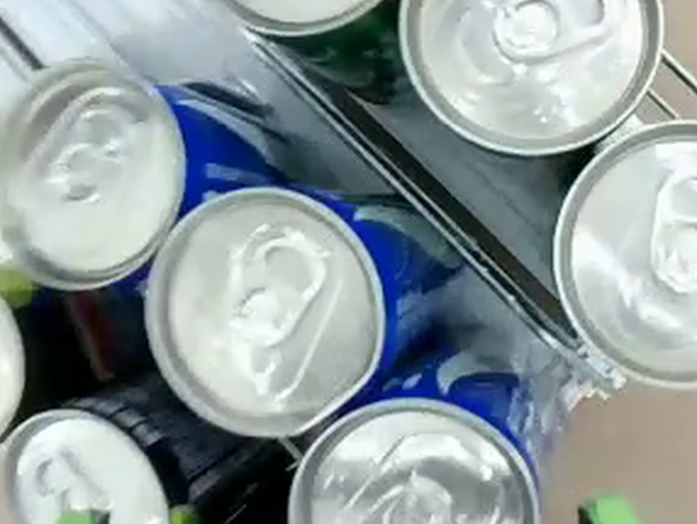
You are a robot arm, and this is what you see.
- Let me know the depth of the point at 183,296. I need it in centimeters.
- 18.4 centimeters
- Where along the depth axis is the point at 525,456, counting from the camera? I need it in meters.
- 0.174 meters
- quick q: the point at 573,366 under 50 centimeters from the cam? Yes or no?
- yes
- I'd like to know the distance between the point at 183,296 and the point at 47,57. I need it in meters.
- 0.202 meters
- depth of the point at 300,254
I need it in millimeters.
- 177 millimeters
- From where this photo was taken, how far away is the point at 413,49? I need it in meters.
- 0.168 meters
